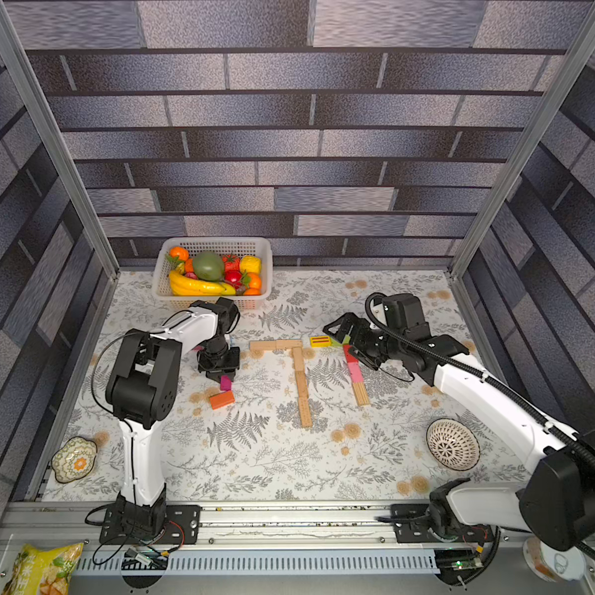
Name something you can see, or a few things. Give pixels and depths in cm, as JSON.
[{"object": "wood block near blue", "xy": [298, 353], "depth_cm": 101.7}, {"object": "pink block", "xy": [354, 369], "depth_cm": 98.5}, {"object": "green snack bag", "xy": [35, 571], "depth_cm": 67.3}, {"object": "white plastic basket", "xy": [261, 247], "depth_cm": 117.1}, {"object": "patterned ceramic bowl", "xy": [77, 457], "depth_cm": 83.8}, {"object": "green toy mango", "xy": [208, 266], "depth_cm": 110.3}]
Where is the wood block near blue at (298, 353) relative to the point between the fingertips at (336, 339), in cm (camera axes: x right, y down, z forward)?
-7.4, 5.9, 18.4
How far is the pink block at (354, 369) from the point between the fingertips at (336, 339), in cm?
19.6
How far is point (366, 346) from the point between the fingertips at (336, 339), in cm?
11.1
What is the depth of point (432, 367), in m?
0.573
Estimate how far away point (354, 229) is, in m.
1.165
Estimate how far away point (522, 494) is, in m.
0.457
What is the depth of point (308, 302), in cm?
114.8
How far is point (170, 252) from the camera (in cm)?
115.9
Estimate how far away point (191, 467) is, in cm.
83.3
